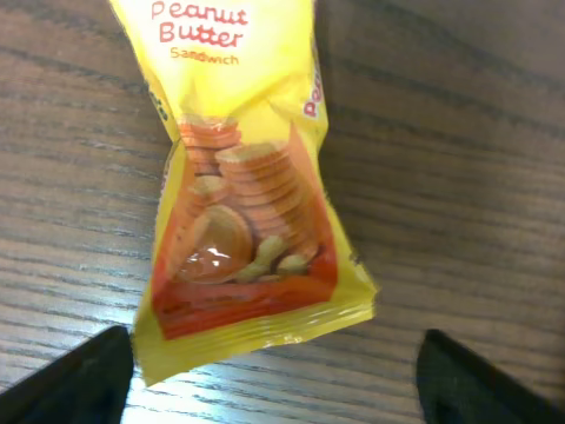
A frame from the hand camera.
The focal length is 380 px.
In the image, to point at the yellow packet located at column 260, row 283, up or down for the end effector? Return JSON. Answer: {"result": "up"}
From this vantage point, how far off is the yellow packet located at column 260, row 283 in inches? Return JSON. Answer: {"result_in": 3.4}
